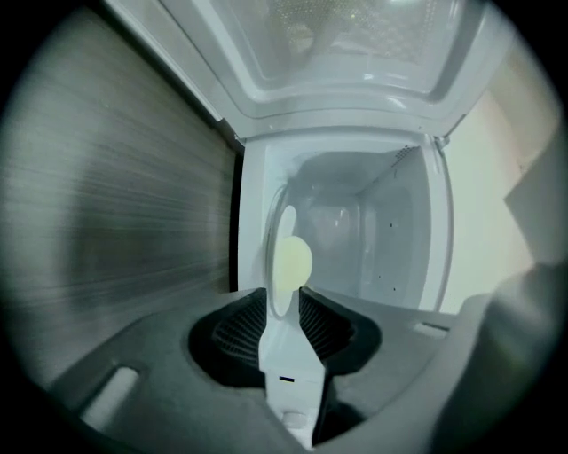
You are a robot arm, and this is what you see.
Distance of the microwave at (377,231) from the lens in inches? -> 11
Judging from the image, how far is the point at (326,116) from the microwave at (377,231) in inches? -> 10
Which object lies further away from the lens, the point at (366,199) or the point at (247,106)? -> point at (366,199)
